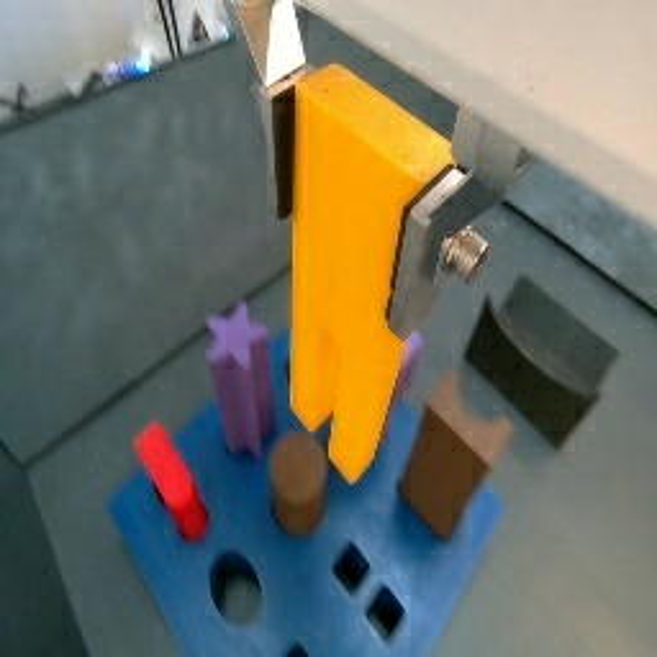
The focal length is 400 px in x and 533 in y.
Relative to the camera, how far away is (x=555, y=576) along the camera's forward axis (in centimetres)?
34.8

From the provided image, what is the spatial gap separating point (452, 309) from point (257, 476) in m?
0.29

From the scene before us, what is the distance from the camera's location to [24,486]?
0.36 m

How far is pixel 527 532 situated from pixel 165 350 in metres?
0.39

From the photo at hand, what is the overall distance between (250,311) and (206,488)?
0.20 meters

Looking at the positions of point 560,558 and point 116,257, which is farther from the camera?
point 116,257

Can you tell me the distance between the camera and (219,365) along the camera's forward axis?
0.27 metres

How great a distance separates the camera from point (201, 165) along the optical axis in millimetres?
452

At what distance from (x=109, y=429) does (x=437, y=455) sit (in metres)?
0.32

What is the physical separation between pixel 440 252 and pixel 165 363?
1.283 ft

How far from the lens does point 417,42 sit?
0.259ft

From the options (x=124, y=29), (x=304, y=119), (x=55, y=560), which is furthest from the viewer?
(x=124, y=29)

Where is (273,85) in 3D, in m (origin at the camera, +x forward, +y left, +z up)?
(0.130, 0.015, 0.060)

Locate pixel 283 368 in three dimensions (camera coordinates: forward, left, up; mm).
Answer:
(385, 35, -26)

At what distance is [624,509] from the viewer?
379 mm

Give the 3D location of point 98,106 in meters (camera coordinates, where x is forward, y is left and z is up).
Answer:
(0.399, 0.222, 0.169)

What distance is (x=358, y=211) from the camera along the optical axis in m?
0.13

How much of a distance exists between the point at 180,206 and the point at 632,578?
0.51 m

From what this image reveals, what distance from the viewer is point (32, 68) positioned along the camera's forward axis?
0.78m

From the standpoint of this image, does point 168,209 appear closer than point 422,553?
No

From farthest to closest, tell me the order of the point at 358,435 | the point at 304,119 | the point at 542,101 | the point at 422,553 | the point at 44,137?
the point at 44,137
the point at 422,553
the point at 358,435
the point at 304,119
the point at 542,101

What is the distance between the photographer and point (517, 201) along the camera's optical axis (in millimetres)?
585

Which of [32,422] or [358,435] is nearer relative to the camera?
[358,435]
